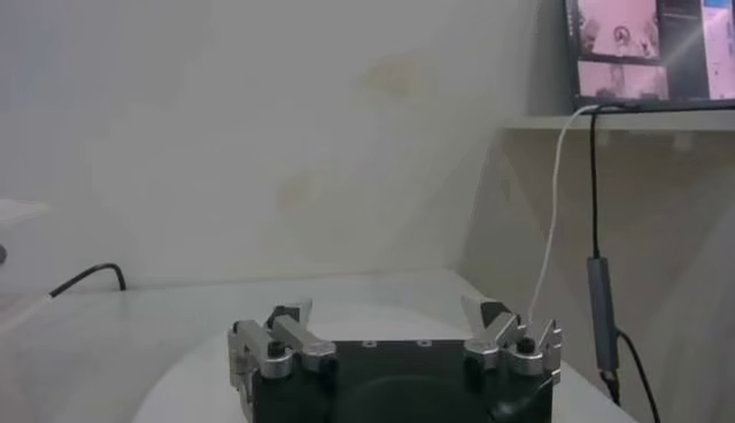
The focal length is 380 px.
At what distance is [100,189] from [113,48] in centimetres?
18.6

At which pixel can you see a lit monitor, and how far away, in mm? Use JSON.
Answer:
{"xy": [649, 48], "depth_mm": 649}

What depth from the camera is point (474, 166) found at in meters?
0.655

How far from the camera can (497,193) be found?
0.676m

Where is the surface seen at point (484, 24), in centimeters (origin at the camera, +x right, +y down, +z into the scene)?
(18.3, -31.1, 61.6)

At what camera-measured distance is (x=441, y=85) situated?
61.5 cm

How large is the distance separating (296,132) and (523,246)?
1.497 feet

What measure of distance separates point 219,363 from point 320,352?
261 millimetres

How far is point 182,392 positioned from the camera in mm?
318

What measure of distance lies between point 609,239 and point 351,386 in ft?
2.645

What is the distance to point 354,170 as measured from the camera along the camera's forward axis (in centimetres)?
60.2

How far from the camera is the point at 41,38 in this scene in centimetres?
47.2

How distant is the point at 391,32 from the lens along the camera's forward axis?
580 millimetres

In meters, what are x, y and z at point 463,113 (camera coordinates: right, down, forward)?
(0.152, -0.171, 0.633)

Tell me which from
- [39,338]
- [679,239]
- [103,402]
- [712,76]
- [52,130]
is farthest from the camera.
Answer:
[679,239]

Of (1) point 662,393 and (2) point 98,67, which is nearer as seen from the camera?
(2) point 98,67

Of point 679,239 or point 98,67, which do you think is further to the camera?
point 679,239

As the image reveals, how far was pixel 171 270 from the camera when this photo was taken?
55.9 cm
